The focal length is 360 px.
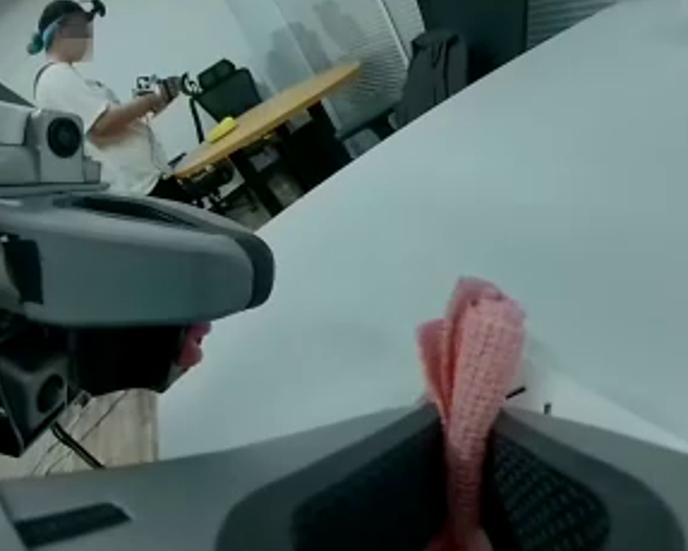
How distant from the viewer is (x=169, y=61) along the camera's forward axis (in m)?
3.146

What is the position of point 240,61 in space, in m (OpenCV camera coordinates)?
(-1.099, -2.002, 3.272)

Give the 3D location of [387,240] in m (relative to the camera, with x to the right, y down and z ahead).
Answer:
(0.033, -0.027, 0.282)

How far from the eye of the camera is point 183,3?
9.570ft

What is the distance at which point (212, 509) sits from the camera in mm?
64

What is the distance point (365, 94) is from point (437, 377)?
2.094m

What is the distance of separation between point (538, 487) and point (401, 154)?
375 mm

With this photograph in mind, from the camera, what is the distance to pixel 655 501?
43mm

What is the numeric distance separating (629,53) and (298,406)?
515 millimetres

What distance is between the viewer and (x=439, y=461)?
99 mm

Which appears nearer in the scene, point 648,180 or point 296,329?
point 648,180

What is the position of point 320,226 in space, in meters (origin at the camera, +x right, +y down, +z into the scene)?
(-0.024, -0.048, 0.366)

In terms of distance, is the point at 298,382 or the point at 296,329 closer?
the point at 298,382

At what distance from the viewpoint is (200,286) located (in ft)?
0.380

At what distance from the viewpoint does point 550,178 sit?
22.5 cm

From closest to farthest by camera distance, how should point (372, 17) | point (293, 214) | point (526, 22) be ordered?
point (293, 214) → point (526, 22) → point (372, 17)

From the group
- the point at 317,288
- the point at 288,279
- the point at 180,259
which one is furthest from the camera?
the point at 288,279

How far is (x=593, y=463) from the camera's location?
0.060 m

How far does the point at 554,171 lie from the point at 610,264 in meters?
0.107

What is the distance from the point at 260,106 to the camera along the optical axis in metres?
1.972

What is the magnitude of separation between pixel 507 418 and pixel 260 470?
0.207 ft

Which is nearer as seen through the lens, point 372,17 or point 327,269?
point 327,269

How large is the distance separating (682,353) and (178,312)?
184mm
